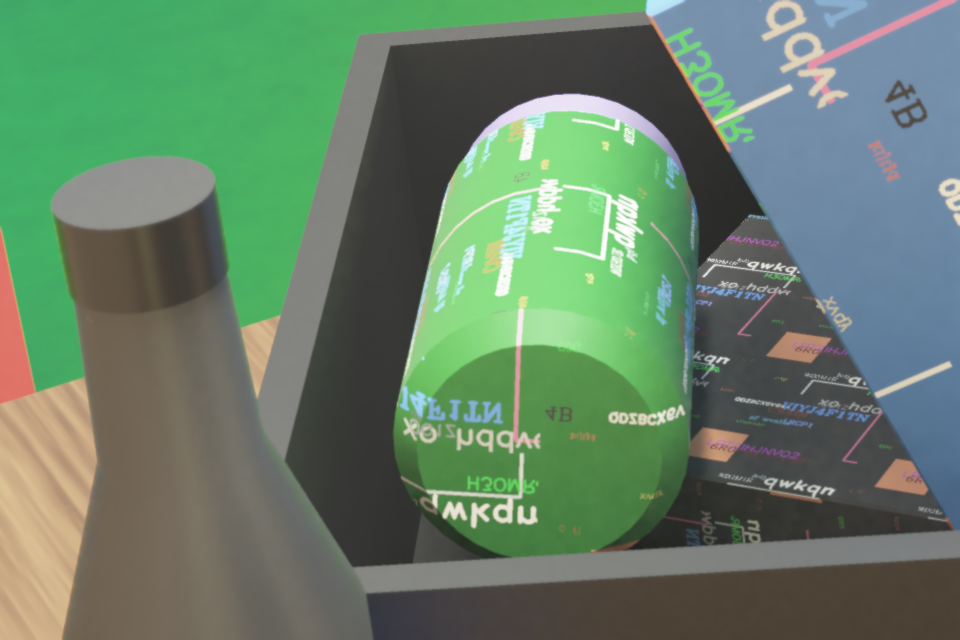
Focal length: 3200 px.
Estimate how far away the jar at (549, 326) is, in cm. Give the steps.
Physical size ≈ 6.7 cm
Edges: (416, 321), (694, 333)
Apparent size = √((694 − 416)² + (333 − 321)²) = 278 px
Depth = focal length × physical size / apparent size = 3200 × 6.7 / 278 = 77.1 cm
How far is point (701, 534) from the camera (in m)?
0.786
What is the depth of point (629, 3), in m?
3.186
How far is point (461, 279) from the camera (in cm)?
74.7
